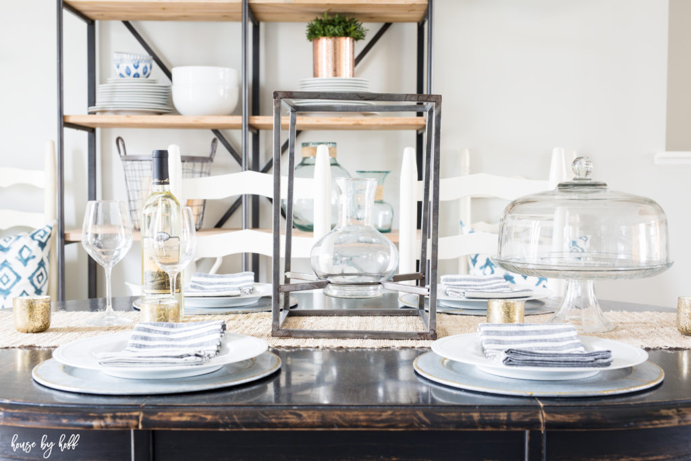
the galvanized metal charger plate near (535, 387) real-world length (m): 0.3
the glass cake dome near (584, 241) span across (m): 0.3
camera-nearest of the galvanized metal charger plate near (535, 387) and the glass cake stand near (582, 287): galvanized metal charger plate
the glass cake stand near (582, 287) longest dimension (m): 0.3
